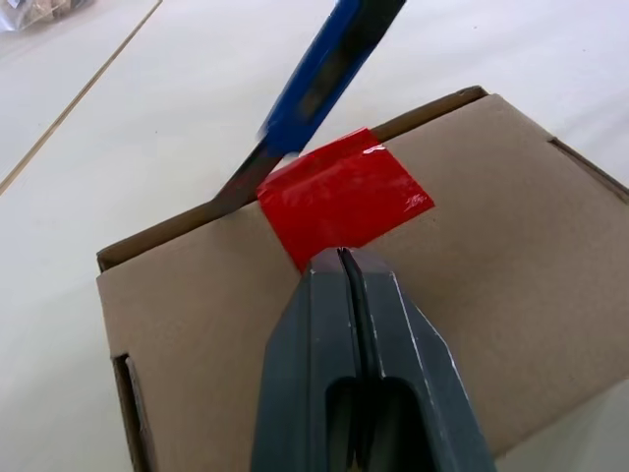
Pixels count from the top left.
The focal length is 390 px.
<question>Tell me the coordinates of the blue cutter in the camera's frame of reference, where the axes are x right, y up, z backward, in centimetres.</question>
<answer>(1.0, 5.0, -9.0)</answer>
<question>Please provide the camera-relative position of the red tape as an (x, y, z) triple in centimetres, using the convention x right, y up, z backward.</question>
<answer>(1.0, 1.4, -11.7)</answer>
